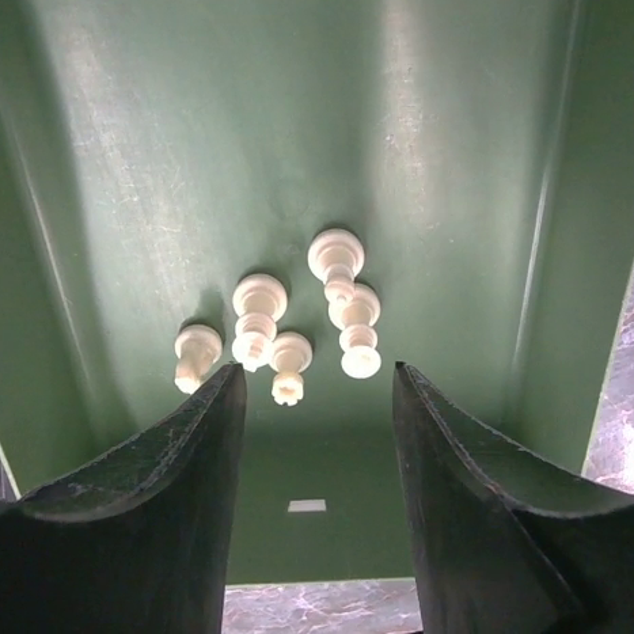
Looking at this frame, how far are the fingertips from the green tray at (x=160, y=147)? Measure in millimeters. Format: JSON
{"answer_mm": 94}
